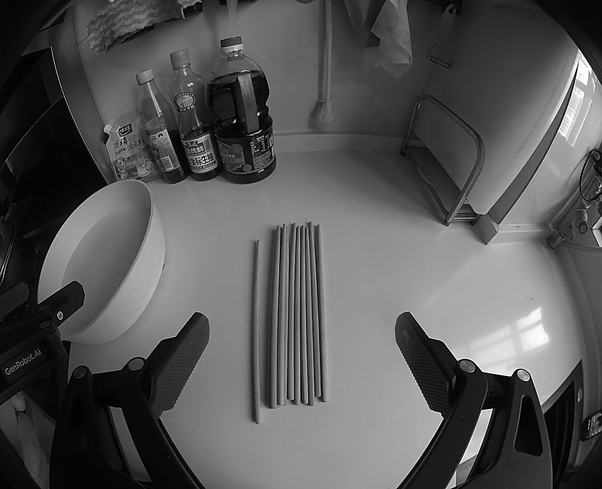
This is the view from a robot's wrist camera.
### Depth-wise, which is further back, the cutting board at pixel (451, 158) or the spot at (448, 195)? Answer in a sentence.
My answer is the spot at (448, 195).

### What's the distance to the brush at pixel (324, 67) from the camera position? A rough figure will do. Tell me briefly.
31 centimetres, roughly.

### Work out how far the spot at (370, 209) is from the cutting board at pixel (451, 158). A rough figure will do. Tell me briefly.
Straight line: 17 centimetres.

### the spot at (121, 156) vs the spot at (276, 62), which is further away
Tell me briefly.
Probably the spot at (121, 156).

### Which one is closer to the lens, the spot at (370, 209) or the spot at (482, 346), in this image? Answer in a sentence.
The spot at (482, 346) is closer.

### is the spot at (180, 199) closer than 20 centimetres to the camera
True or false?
False

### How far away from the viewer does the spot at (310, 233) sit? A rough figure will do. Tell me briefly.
Estimated at 33 centimetres.

